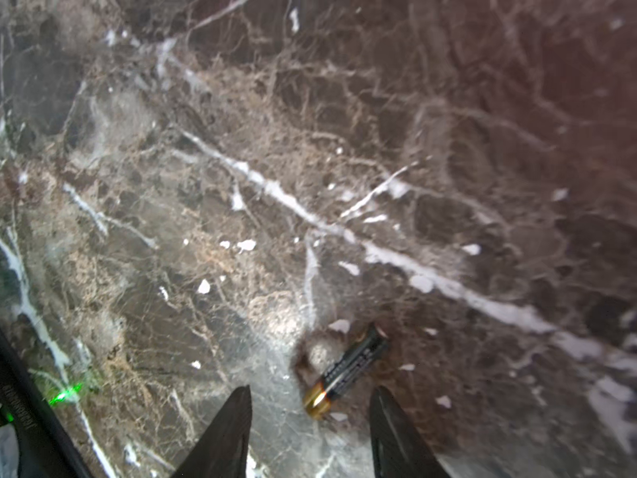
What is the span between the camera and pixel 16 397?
6.33 inches

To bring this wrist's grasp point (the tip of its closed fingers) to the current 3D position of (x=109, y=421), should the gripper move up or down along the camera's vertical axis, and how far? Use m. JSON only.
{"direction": "down", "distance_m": 0.044}

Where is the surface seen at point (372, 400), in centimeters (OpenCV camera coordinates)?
(1.8, 5.1, 9.0)

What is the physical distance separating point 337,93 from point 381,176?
3.9 cm

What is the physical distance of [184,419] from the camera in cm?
13.1

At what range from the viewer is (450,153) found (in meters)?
0.102

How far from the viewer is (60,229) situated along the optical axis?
161 mm

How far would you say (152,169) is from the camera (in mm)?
142

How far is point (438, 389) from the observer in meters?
0.100

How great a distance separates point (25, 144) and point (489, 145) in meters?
0.267

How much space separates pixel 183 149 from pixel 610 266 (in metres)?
0.177

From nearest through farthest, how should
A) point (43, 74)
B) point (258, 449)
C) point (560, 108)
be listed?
point (560, 108), point (258, 449), point (43, 74)

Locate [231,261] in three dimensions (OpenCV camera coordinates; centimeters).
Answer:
(-4.2, 1.0, 12.7)

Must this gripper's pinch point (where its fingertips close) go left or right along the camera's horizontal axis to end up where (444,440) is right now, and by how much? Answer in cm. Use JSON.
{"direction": "right", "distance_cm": 5.1}

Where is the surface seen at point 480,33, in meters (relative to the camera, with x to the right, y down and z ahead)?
(0.058, -0.069, 0.102)

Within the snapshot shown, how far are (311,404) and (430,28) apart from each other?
0.146m

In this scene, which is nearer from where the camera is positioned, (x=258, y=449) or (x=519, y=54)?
(x=519, y=54)

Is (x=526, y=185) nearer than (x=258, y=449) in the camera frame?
Yes

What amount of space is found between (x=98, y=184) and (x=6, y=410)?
145 mm

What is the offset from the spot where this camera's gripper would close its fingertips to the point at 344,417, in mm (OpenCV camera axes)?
(15, 16, 17)

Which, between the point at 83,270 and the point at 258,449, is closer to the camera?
the point at 258,449

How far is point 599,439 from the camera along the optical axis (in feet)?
0.286

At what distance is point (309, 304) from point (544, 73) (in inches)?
4.53

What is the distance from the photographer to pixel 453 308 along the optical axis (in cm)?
10.0

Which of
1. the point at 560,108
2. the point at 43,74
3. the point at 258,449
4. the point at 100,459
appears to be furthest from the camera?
the point at 43,74

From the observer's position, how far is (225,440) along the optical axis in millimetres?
65

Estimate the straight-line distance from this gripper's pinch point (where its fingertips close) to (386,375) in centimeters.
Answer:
3.4
